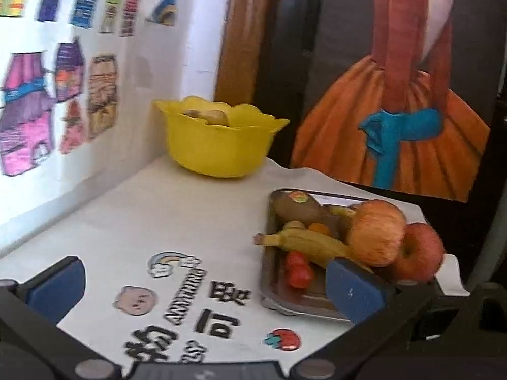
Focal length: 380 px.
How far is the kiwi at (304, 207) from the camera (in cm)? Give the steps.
Real size ≈ 6.6 cm
Opposite edges: (273, 204), (323, 210)
Size in pixels = √((323 − 273)² + (210 − 204)²) = 50 px
Distance = focal length × real size / size in pixels = 380 × 6.6 / 50 = 50.2 cm
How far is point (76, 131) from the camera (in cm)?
39.6
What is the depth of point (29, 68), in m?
0.306
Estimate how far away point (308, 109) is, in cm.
93.1
